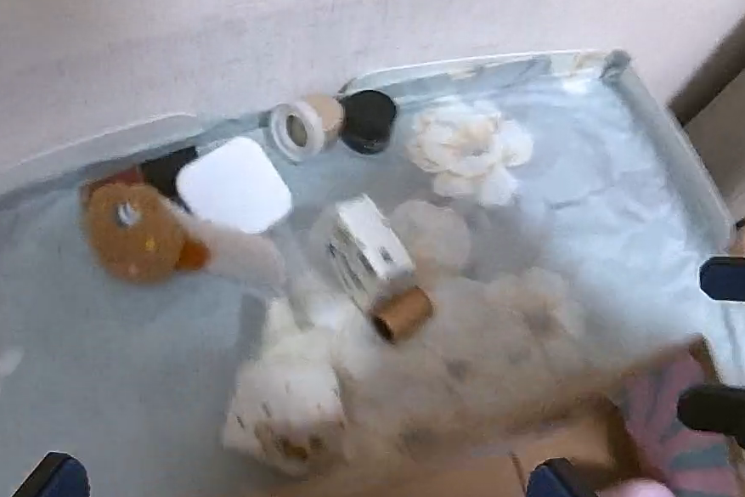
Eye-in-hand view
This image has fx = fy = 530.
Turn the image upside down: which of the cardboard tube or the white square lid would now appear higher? The cardboard tube
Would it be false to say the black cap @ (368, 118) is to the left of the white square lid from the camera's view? Yes
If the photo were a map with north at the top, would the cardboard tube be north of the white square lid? No
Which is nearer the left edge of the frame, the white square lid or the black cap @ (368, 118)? The white square lid
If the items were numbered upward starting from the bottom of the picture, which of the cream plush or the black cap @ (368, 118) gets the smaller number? The cream plush
